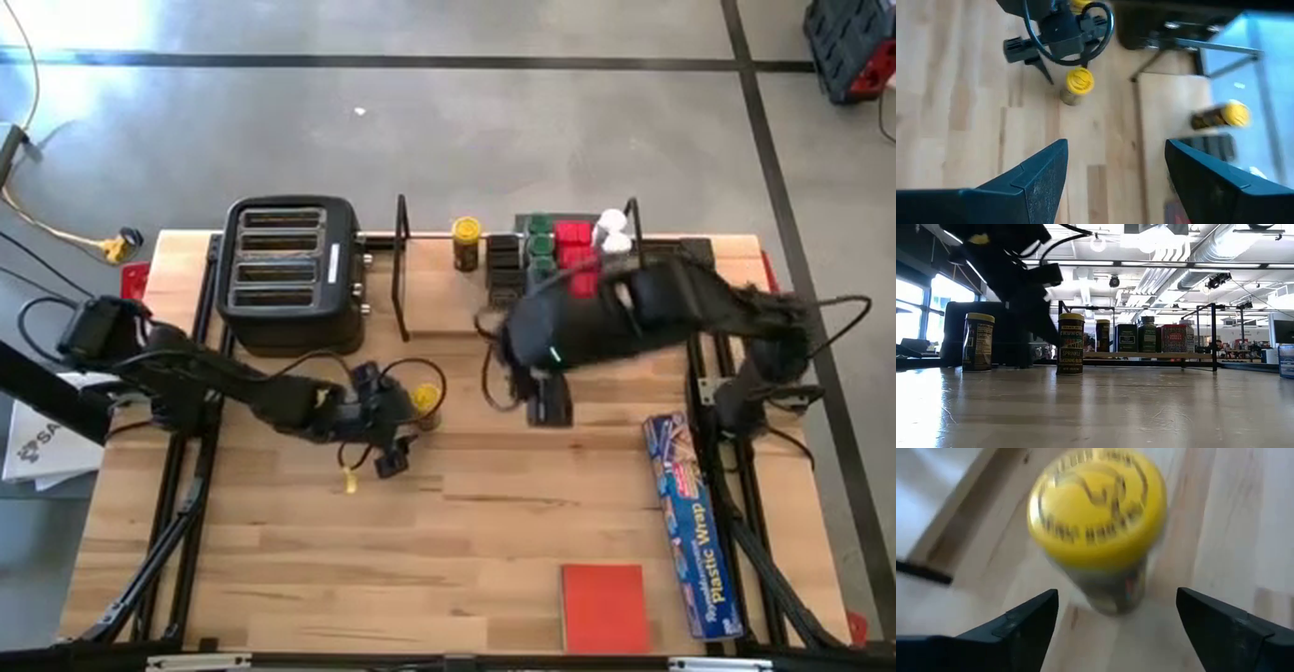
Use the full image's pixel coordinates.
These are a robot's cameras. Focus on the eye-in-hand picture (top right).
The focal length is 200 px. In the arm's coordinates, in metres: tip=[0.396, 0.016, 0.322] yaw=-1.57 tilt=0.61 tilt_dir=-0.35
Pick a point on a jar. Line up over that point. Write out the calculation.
Jar: pixel (1078, 84)
Spot straight below the gripper: (1066, 153)
Offset right in the picture ≈ 0.007 m
Offset up in the picture ≈ 0.115 m
Picture right, in the arm's axes = (cos(yaw), sin(yaw)) = (cos(-1.57), sin(-1.57)) = (0.001, -1.000)
Picture up, in the arm's axes = (-sin(yaw), cos(yaw)) = (1.000, 0.001)
Move = offset right · picture right + offset up · picture up = 0.007 · (0.001, -1.000) + 0.115 · (1.000, 0.001) = (0.115, -0.007) m
Target = tip + move = (0.396, 0.016) + (0.115, -0.007) = (0.511, 0.009) m
Distance to move = √(0.115² + (-0.007)²) = 0.115 m
Lined up already (within 0.02 m)? 0.115 ≥ 0.02, so no
